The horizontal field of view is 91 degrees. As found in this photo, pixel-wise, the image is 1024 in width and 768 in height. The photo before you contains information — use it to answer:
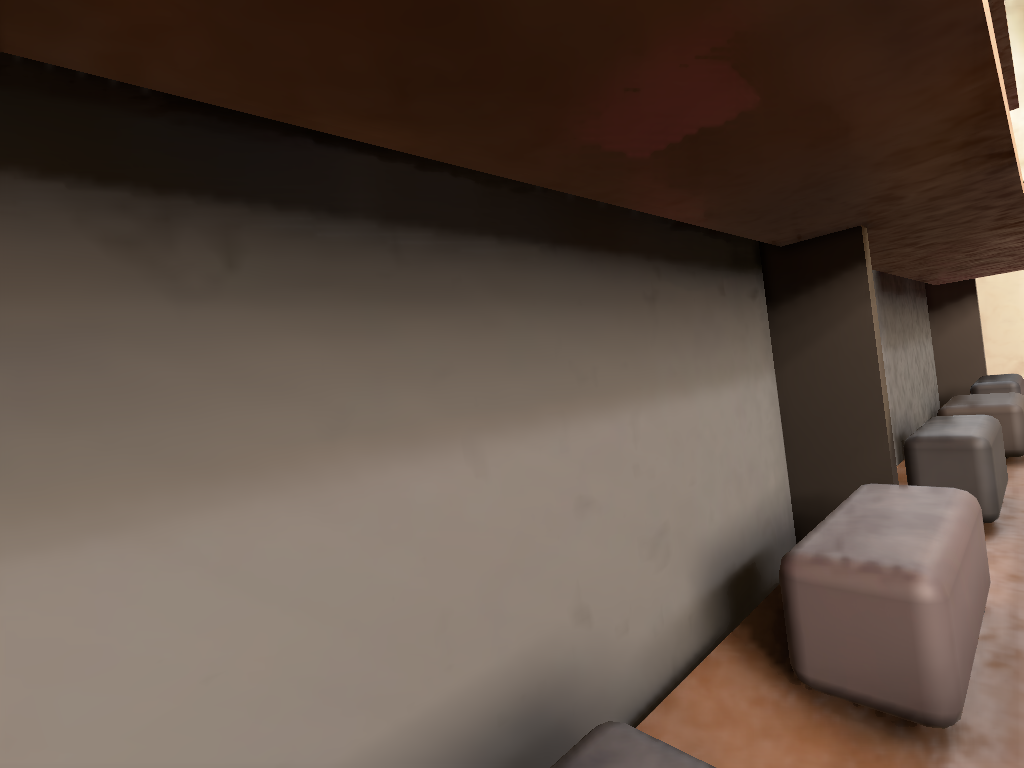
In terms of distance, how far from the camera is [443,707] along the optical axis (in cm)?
32.9

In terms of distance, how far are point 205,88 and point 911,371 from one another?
182.5cm

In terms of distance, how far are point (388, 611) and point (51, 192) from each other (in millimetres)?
271

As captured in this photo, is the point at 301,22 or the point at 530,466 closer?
the point at 301,22

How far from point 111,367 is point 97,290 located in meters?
0.035

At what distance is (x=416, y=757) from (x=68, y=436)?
26.6 centimetres

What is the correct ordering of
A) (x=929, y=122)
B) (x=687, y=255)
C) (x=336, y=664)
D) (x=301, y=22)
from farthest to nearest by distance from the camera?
(x=687, y=255)
(x=929, y=122)
(x=336, y=664)
(x=301, y=22)

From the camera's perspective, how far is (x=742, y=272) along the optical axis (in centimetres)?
71.3

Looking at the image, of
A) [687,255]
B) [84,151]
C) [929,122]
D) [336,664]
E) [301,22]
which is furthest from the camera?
[687,255]

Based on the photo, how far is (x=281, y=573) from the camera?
0.269m

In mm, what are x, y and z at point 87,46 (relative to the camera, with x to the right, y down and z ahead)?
(-163, -129, 193)

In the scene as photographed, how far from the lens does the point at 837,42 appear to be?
25.2 cm

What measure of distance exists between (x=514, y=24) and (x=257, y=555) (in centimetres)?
27.9

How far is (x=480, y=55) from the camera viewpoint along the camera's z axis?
227 millimetres

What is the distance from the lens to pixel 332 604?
286 millimetres

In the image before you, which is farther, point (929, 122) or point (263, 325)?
point (929, 122)

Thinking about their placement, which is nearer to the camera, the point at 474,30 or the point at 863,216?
the point at 474,30

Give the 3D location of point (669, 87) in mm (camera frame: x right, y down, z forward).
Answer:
(86, -161, 274)

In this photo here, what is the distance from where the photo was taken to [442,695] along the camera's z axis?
0.329m

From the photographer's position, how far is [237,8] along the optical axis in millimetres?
184

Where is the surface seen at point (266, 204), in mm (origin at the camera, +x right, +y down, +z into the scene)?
(-136, -100, 280)

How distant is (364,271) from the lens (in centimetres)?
31.7

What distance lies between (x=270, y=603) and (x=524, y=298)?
273 millimetres
